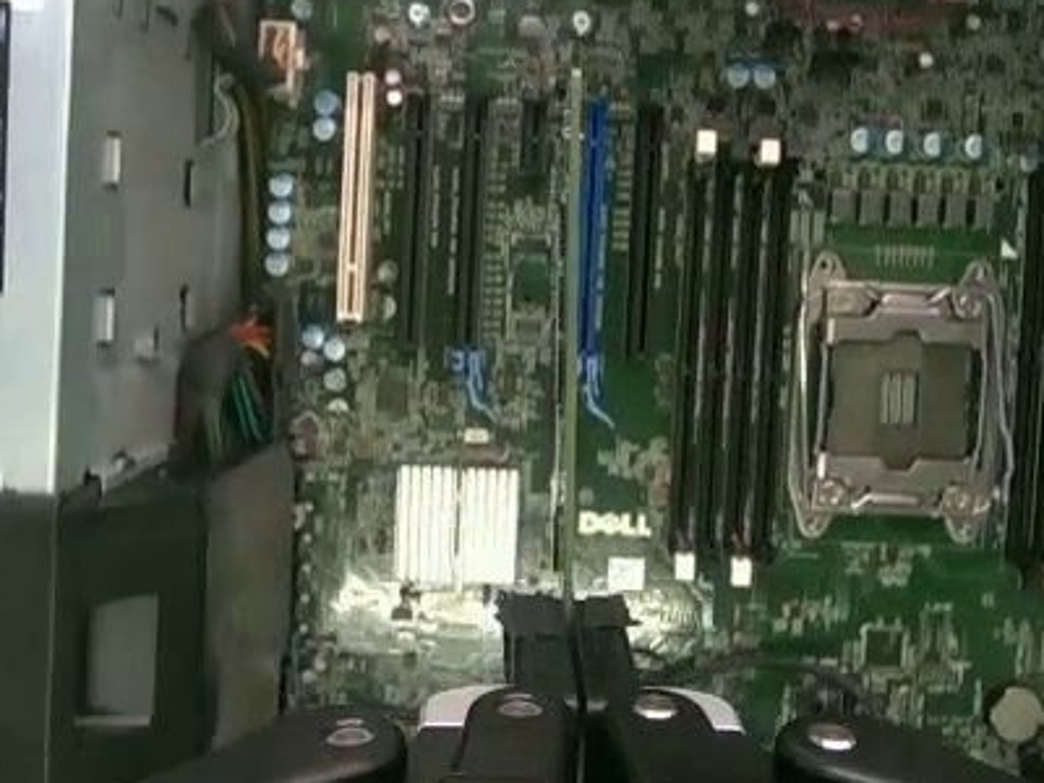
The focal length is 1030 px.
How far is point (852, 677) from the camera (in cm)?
37.4
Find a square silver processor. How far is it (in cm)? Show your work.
Location: (899, 416)
Endpoints: (896, 516), (911, 286)
Size in pixels = sqrt((911 - 896)^2 + (516 - 286)^2) = 230 px
Real size: about 8.3 cm
Distance from the camera = focal length * real size / size in pixels = 1030 * 8.3 / 230 = 37.2 cm
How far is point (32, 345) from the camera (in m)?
0.225
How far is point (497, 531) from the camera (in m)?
0.367
